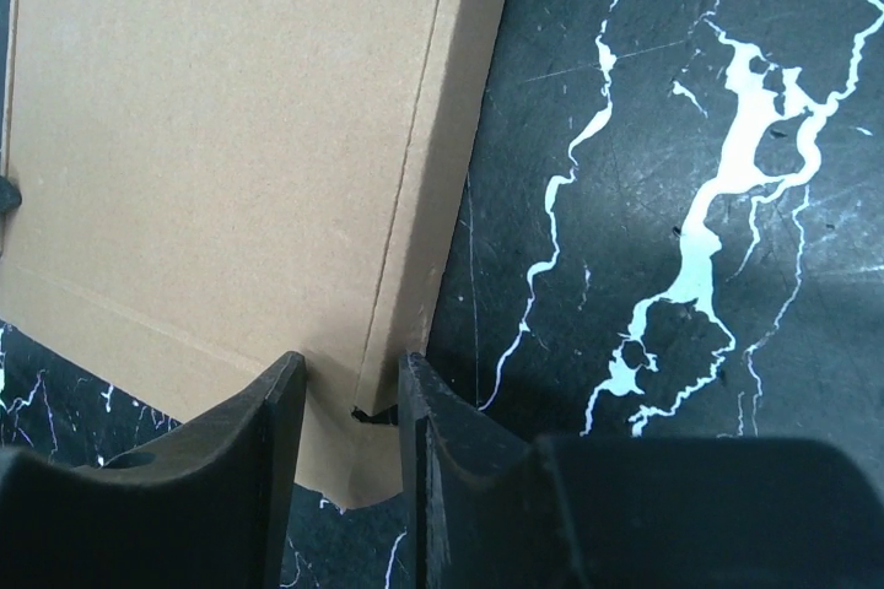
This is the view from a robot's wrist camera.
Straight-line range from the fingertips to the cardboard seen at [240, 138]: 7.5 centimetres.
